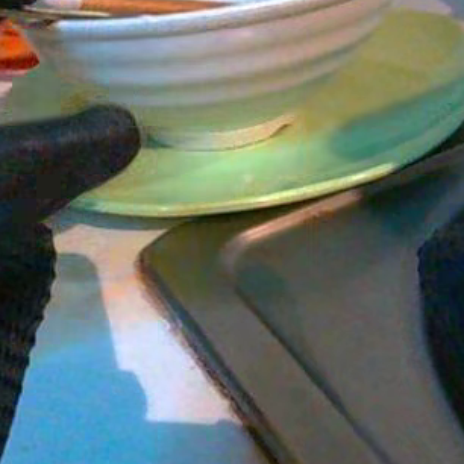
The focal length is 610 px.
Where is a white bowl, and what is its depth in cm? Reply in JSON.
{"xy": [217, 78], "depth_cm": 18.8}
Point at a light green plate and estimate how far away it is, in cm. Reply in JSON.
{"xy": [399, 99], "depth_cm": 25.1}
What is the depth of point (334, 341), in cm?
16.3
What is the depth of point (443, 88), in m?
0.247
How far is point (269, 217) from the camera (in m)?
0.210
